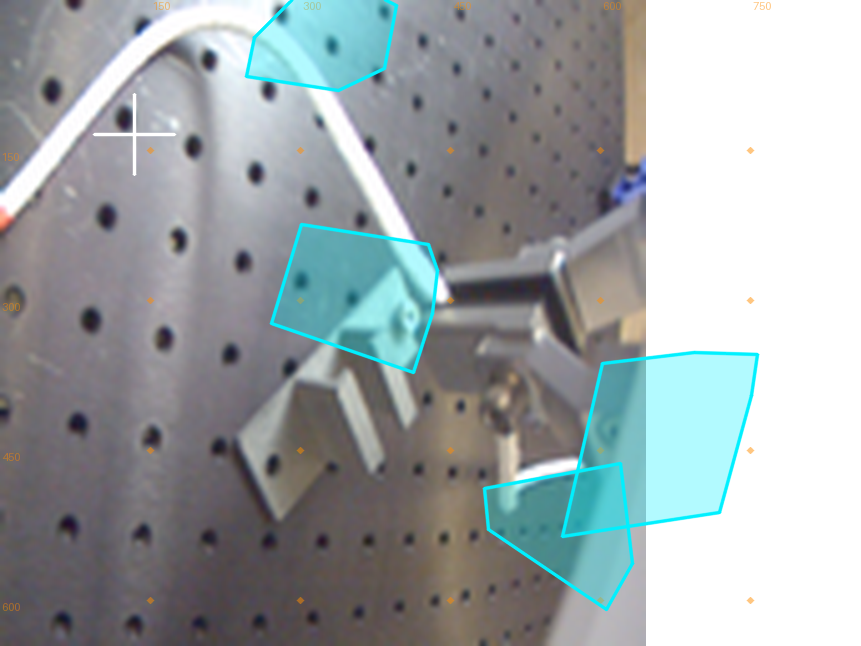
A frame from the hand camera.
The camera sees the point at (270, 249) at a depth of 19.4 cm.
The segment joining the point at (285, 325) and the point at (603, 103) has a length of 30.7 cm.
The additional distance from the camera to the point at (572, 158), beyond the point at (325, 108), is 15.8 cm.
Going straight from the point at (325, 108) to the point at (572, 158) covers 23.2 cm.
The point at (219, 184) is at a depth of 18.1 cm.
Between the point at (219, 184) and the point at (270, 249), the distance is 2.7 cm.
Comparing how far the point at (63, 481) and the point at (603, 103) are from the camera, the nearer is the point at (63, 481).
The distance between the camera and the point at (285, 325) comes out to 19.9 cm.
